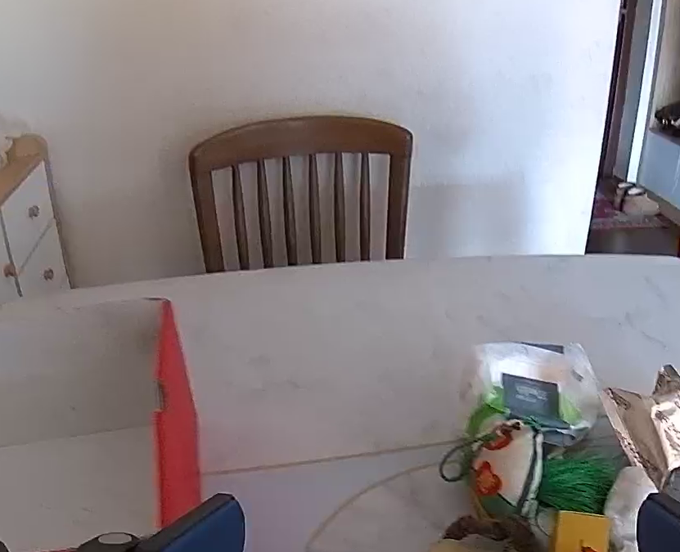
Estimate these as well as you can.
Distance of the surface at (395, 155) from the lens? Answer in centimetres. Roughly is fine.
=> 124
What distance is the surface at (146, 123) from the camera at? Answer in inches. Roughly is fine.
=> 49
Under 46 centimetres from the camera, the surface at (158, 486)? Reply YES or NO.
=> YES
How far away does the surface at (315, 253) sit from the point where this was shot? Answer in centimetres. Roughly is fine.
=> 136
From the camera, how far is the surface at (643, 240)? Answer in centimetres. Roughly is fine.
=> 266
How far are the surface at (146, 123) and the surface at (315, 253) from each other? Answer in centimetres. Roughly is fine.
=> 47
